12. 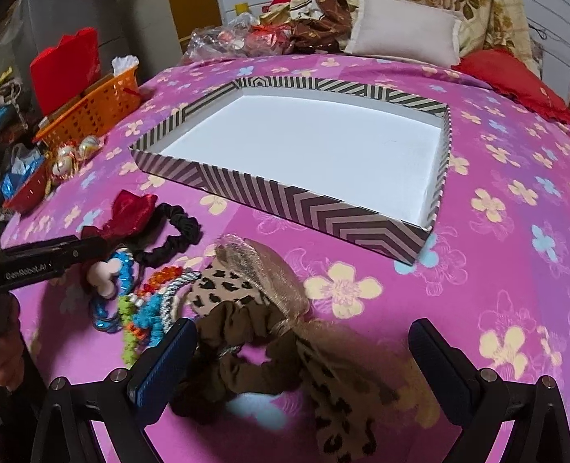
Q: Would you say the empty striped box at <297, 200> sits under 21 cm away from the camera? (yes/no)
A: yes
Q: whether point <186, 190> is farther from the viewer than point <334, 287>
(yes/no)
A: yes
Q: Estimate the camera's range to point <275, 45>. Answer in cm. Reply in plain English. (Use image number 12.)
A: 73.1 cm or so.
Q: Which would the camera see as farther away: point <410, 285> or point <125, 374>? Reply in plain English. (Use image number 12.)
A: Point <410, 285> lies farther out.
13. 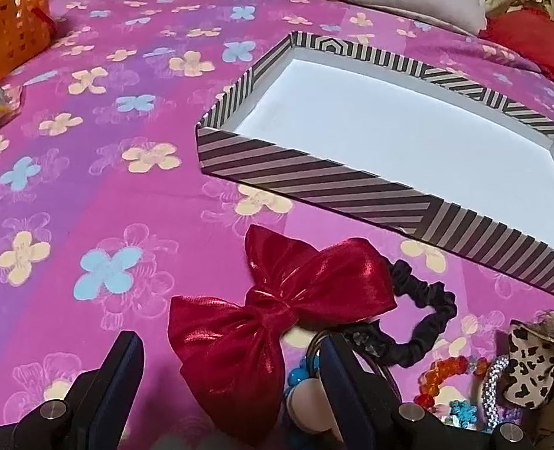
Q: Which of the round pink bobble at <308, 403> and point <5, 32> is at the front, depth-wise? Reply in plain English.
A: It's the round pink bobble at <308, 403>.
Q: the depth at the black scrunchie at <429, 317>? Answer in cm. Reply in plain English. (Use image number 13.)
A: Approximately 17.0 cm.
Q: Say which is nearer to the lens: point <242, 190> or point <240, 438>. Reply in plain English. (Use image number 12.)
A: The closer one is point <240, 438>.
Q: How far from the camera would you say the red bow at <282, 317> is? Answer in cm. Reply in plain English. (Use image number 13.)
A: About 15.6 cm from the camera.
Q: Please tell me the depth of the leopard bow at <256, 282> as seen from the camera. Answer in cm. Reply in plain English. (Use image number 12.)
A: Roughly 12.2 cm from the viewpoint.
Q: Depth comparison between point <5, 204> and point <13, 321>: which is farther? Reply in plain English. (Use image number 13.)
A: Farther: point <5, 204>
